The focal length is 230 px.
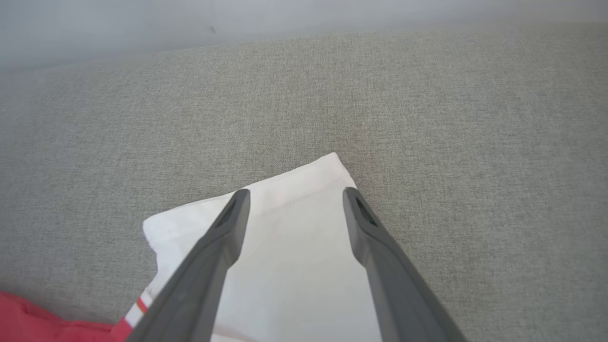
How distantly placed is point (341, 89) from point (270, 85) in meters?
0.05

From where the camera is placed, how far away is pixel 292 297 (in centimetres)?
12.6

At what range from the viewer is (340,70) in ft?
0.56

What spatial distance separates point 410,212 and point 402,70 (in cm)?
10.4

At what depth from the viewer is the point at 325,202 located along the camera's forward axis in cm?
14.2

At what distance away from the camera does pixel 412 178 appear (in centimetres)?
13.6

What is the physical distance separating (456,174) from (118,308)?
0.717ft

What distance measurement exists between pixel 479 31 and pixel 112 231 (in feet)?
1.00

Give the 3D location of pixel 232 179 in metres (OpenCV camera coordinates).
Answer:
(-0.046, -0.005, 0.149)

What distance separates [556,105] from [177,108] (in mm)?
264

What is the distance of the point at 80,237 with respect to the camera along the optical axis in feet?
0.49

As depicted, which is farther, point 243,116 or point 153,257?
point 243,116

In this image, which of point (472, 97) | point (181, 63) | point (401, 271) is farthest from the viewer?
point (181, 63)

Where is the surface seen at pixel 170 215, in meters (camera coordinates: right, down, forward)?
(-0.085, 0.018, 0.145)

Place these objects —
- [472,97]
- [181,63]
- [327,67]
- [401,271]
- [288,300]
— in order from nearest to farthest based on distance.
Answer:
[401,271]
[288,300]
[472,97]
[327,67]
[181,63]

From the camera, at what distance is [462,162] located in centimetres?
13.5

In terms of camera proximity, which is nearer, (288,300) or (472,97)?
(288,300)

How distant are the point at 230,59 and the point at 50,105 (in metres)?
0.18

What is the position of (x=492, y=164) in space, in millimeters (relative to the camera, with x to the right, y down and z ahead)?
(111, -14, 133)

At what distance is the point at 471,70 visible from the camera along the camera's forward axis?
6.16 inches

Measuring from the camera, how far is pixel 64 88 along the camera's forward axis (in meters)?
0.20

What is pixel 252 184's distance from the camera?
0.480 feet

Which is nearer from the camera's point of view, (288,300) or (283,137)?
(288,300)
